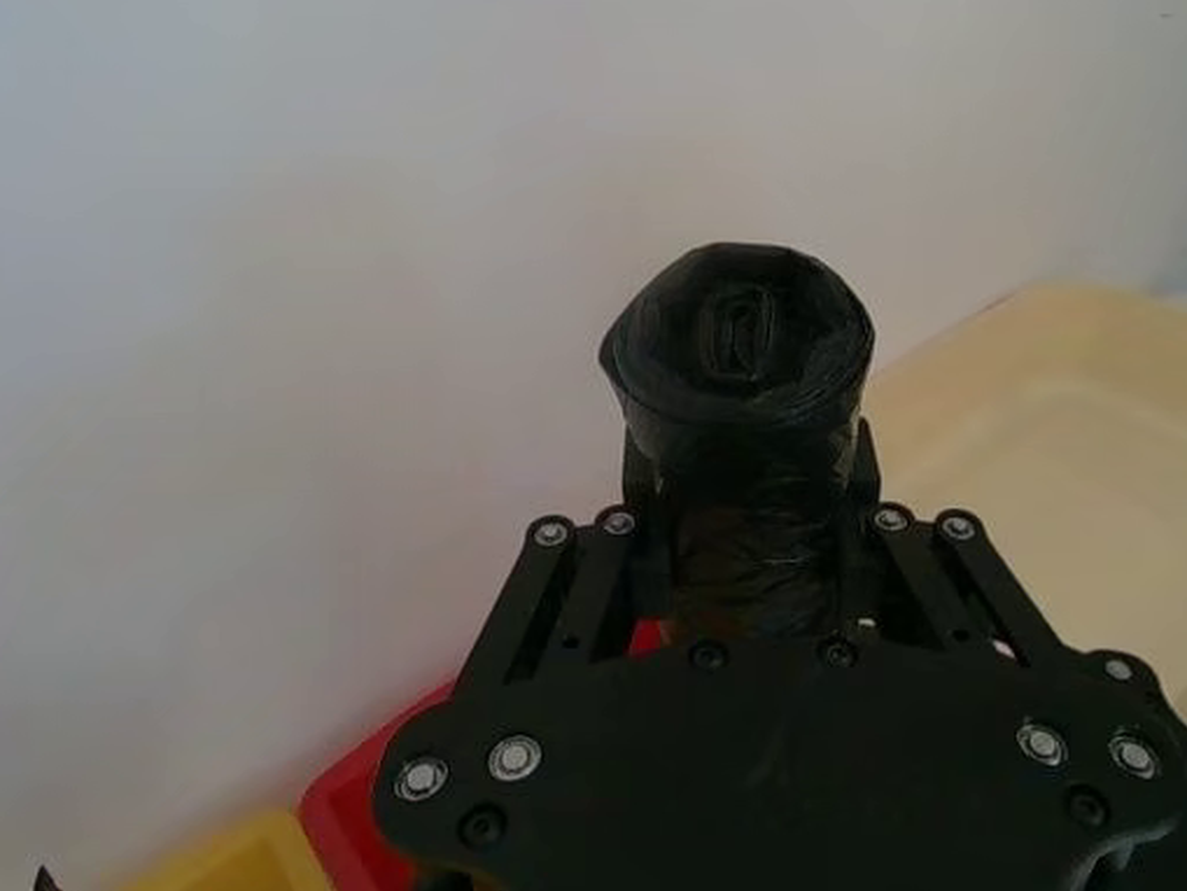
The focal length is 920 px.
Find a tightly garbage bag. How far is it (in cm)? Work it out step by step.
Location: (738, 360)
Opposite edges: (633, 439), (854, 439)
Size in pixels = 854 − 633 = 221 px
Actual size ≈ 3.6 cm
Distance = focal length × actual size / size in pixels = 920 × 3.6 / 221 = 15.0 cm
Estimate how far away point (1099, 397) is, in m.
0.656
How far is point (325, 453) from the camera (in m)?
0.334
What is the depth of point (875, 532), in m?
0.157
